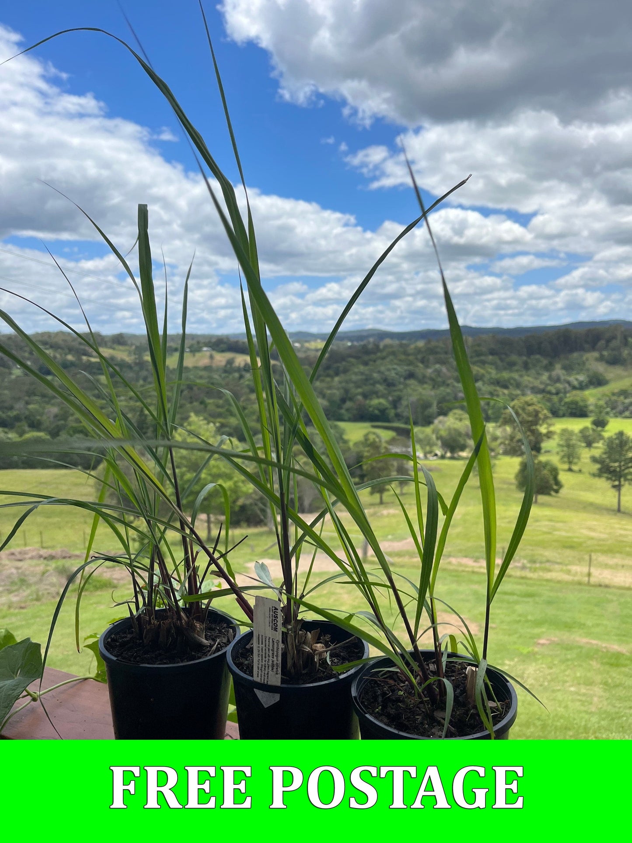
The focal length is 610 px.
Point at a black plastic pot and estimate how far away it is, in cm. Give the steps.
Position in the image: (395, 734)
Edge pixels: (353, 704), (517, 707)
Size in the image = sqrt((517 - 353)**2 + (707 - 704)**2) = 164 px
Actual size ~ 14.2 cm
Depth = focal length * actual size / size in the image = 610 * 14.2 / 164 = 52.8 cm
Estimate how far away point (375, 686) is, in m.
0.597
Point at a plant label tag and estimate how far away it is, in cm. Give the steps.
Position in the image: (266, 646)
Edge pixels: (266, 597), (267, 706)
Size in the image = sqrt((267 - 266)**2 + (706 - 597)**2) = 109 px
Actual size ~ 10.3 cm
Depth = focal length * actual size / size in the image = 610 * 10.3 / 109 = 57.6 cm
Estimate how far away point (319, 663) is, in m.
0.619
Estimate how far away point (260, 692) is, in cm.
58.3
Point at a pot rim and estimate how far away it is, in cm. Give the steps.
Position in the image: (407, 734)
Edge pixels: (351, 692), (517, 709)
Size in the image = sqrt((517 - 351)**2 + (709 - 692)**2) = 167 px
Actual size ~ 14.4 cm
Depth = focal length * actual size / size in the image = 610 * 14.4 / 167 = 52.6 cm
